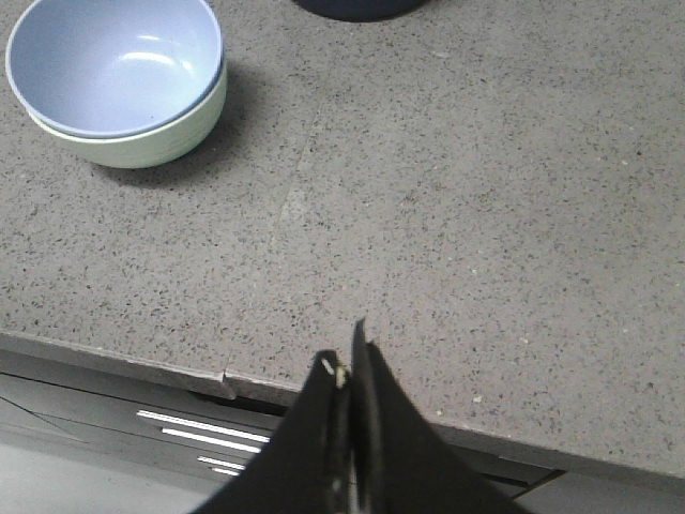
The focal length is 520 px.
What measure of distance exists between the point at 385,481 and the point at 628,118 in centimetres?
38.4

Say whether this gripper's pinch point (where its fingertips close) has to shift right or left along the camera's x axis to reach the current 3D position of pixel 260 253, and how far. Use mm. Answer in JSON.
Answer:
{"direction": "left", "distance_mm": 55}

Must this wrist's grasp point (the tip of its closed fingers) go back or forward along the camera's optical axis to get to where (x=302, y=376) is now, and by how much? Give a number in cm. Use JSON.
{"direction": "forward", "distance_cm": 17.0}

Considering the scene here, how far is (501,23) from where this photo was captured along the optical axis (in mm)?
441

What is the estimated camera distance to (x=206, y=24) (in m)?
0.36

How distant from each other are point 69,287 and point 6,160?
5.23 inches

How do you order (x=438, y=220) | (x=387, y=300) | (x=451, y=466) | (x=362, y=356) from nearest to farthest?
(x=451, y=466), (x=362, y=356), (x=387, y=300), (x=438, y=220)

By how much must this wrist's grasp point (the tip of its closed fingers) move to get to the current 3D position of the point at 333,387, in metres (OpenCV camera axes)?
(-0.003, -0.006, -0.023)

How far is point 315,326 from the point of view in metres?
0.30

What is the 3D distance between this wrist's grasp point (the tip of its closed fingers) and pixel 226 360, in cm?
19.3

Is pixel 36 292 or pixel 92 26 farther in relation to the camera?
pixel 92 26

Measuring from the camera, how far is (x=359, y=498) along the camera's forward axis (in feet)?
0.33

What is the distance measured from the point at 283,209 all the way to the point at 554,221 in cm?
17.5

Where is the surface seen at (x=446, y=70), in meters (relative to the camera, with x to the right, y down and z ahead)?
(0.079, -0.138, 0.413)

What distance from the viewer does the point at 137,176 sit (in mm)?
371

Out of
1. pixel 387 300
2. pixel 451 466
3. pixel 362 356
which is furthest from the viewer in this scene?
pixel 387 300

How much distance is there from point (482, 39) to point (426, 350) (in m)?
0.27

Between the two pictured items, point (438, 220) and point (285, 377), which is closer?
point (285, 377)

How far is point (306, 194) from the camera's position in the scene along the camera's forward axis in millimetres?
354

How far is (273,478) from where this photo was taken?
0.226 feet

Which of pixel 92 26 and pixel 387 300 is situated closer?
pixel 387 300

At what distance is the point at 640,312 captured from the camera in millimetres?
298

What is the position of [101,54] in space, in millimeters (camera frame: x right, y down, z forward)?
(-183, -143, 395)

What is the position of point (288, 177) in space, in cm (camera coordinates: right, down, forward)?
(-4.0, -4.7, 36.2)

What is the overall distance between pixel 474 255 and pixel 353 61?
0.651 ft

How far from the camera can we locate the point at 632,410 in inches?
10.63

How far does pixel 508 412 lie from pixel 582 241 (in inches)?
4.71
